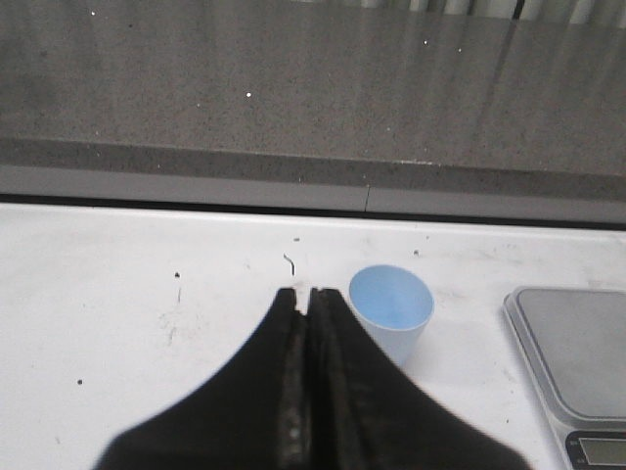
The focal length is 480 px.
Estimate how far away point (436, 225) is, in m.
0.630
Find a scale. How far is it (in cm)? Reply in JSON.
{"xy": [570, 332], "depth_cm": 45.8}
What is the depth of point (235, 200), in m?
0.611
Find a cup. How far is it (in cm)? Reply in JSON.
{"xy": [392, 301], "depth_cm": 46.5}
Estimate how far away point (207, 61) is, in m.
0.760
